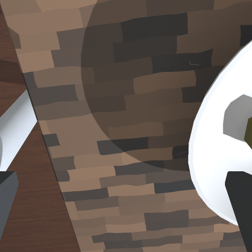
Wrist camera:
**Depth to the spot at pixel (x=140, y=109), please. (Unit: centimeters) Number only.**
18.6

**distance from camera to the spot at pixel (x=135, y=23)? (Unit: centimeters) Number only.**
15.7

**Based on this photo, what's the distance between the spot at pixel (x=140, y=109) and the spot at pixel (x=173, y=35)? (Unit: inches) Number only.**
2.2

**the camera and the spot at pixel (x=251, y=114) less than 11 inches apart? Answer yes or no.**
yes

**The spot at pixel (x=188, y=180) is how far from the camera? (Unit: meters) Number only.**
0.221

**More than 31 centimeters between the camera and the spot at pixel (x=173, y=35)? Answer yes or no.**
no

